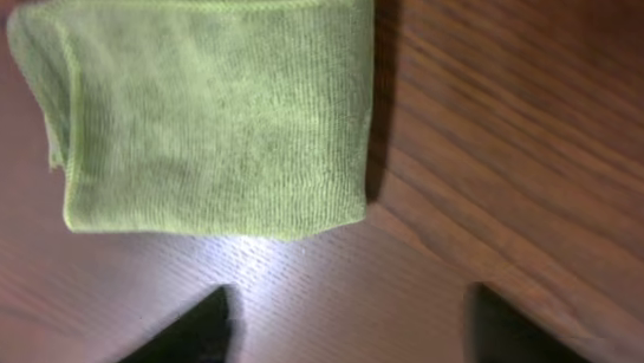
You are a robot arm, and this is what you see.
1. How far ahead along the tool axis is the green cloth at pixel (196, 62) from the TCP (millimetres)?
About 85 mm, forward only.
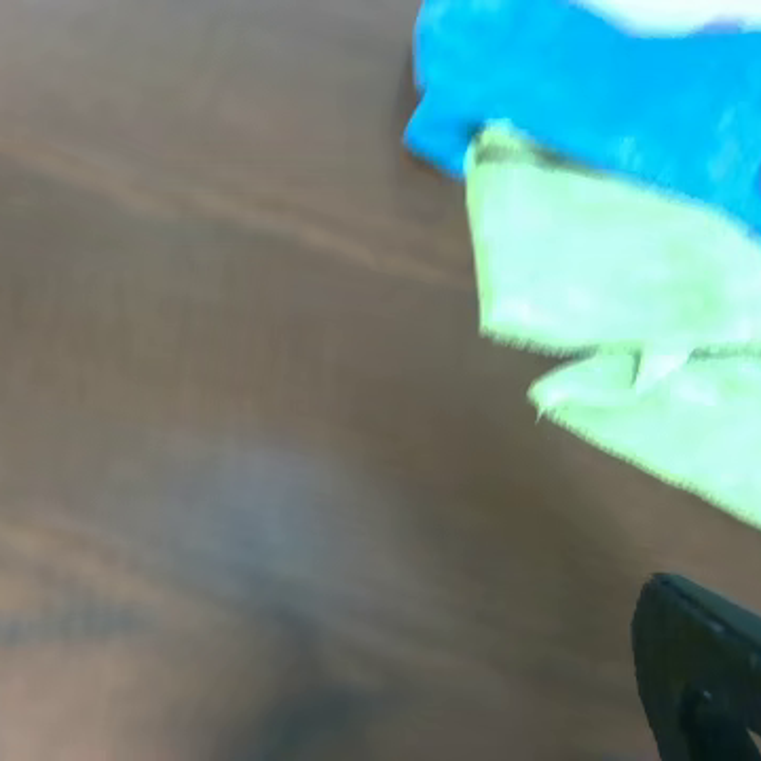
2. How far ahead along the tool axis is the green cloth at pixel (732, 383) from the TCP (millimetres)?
About 204 mm, forward only.
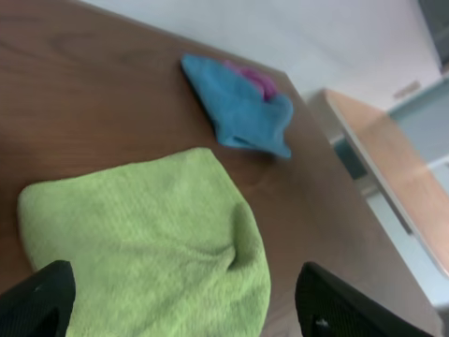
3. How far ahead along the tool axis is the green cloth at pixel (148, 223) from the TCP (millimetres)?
About 206 mm, forward only.
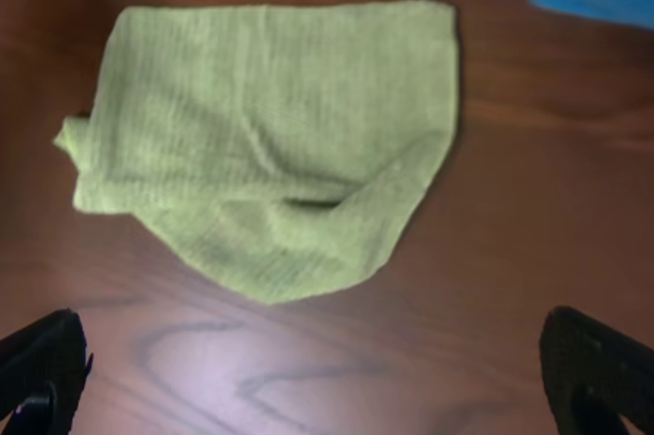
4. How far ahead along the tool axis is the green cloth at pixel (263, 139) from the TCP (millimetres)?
About 274 mm, forward only.
